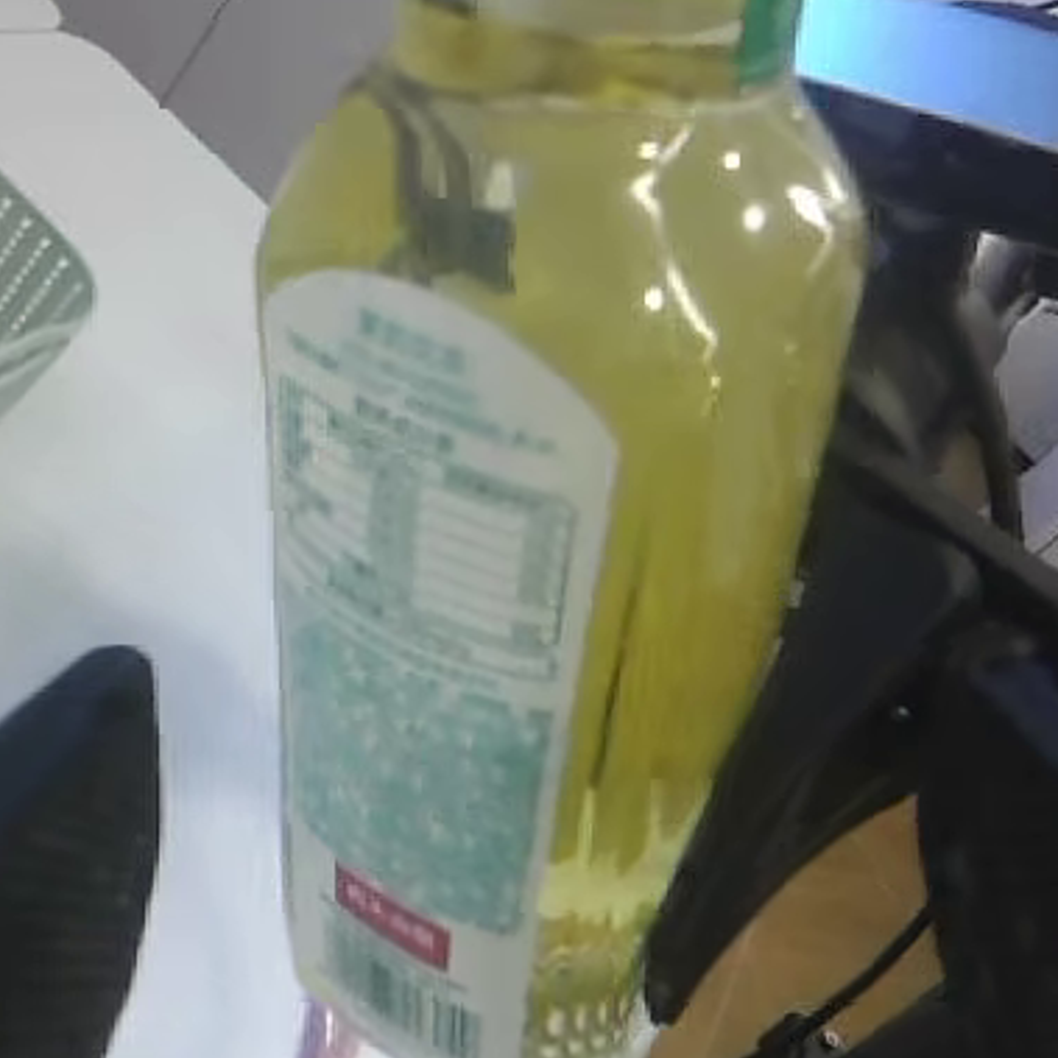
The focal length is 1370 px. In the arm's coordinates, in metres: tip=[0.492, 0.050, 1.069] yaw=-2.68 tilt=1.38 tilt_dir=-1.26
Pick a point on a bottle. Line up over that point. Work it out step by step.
Bottle: pixel (562, 255)
Going straight down, the gripper lands: below the image
Error right in the image ~ -0.013 m
Error up in the image ~ 0.043 m
Image right, in the arm's axes = (cos(yaw), sin(yaw)) = (cos(-2.68), sin(-2.68)) = (-0.895, -0.445)
Image up, in the arm's axes = (-sin(yaw), cos(yaw)) = (0.445, -0.895)
Move = error right * image right + error up * image up = -0.013 * (-0.895, -0.445) + 0.043 * (0.445, -0.895) = (0.031, -0.033) m
New position = tip + move = (0.492, 0.050) + (0.031, -0.033) = (0.523, 0.017) m
Distance to move = sqrt(0.031**2 + (-0.033)**2) = 0.045 m
Lined up already (within 0.02 m)? 0.045 >= 0.02, so no
